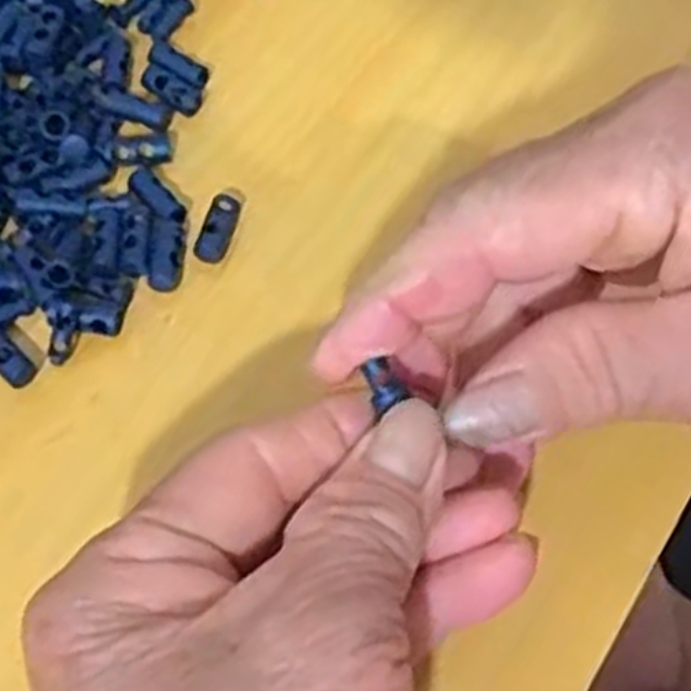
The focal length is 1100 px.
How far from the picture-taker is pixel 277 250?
29.3 centimetres

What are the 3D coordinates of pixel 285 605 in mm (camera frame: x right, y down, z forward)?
(-10, 43, 179)

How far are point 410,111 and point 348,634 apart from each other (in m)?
0.185

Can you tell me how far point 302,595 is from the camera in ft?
0.589

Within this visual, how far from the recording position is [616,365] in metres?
0.209

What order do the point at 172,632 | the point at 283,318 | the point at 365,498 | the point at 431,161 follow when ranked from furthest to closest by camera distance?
the point at 431,161
the point at 283,318
the point at 365,498
the point at 172,632

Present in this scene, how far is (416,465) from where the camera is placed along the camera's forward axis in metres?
0.209

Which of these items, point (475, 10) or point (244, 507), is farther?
point (475, 10)

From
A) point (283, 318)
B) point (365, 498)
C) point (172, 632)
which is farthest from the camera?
point (283, 318)

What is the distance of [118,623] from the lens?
0.179 m

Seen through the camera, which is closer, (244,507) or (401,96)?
(244,507)

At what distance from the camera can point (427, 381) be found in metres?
0.233

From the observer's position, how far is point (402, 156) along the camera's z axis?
30.8 cm

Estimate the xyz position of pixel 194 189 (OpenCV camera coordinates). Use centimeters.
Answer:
(-4.2, -4.3, 30.5)

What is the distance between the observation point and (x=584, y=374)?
0.211 meters

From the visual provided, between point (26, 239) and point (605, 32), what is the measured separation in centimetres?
18.1

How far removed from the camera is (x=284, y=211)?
0.985 feet

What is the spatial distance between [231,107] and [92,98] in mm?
40

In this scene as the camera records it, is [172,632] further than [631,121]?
No

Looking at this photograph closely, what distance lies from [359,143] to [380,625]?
0.170 metres

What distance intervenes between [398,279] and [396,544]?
51 mm

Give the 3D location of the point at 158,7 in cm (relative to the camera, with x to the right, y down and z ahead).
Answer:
(-5.7, -10.3, 33.8)

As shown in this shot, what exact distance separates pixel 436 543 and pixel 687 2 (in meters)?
0.213
